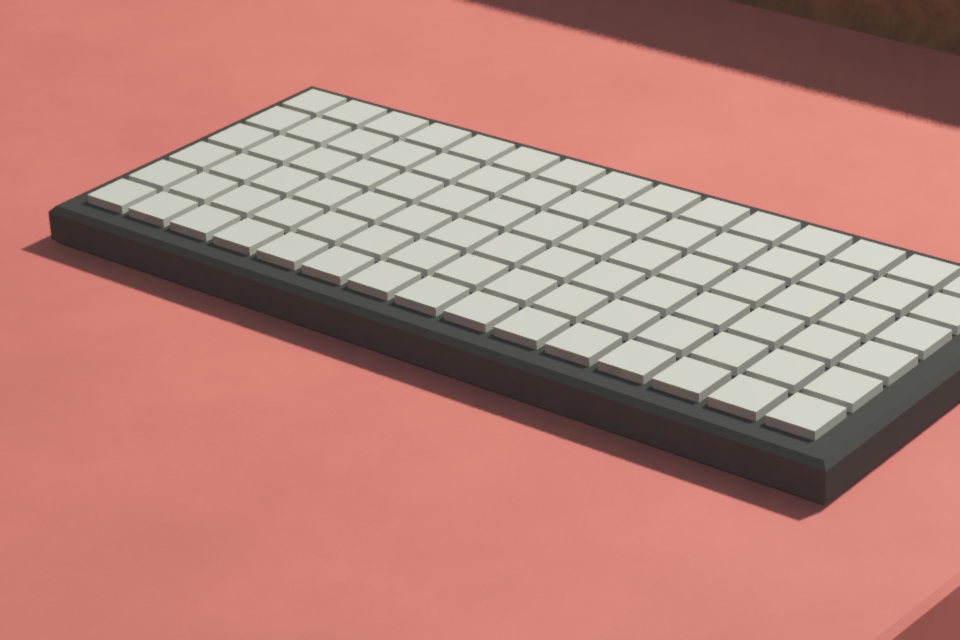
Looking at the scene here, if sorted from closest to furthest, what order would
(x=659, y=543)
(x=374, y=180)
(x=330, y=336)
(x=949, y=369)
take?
(x=659, y=543) < (x=949, y=369) < (x=330, y=336) < (x=374, y=180)

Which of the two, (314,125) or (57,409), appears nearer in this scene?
(57,409)

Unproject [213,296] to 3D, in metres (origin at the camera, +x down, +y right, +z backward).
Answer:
(-0.007, -0.084, -0.861)

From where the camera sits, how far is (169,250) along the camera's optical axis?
34.00 inches

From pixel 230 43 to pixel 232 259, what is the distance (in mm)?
230

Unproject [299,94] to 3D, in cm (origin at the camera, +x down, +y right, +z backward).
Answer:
(-8.1, -6.5, -97.4)

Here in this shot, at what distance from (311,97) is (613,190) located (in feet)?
0.451

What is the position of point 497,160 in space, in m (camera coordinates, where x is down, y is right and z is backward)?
(-0.053, 0.006, -0.906)

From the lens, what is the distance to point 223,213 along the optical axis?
34.50 inches

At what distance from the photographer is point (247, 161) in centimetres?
91.4

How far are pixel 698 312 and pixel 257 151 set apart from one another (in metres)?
0.194

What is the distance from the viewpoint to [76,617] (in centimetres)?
69.6

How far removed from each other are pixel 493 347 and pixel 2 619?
6.78 inches

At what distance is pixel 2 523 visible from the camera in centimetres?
73.9

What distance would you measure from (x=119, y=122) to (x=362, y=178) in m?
0.137

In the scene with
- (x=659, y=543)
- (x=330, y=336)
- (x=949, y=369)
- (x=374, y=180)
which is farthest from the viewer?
(x=374, y=180)

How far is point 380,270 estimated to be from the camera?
0.833 meters

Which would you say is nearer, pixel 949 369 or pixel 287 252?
pixel 949 369

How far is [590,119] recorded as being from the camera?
0.979 metres

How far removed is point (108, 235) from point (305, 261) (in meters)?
0.075

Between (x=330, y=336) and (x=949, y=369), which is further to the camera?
(x=330, y=336)

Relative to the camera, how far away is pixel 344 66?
103.6 centimetres

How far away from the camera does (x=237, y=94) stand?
101.5 cm
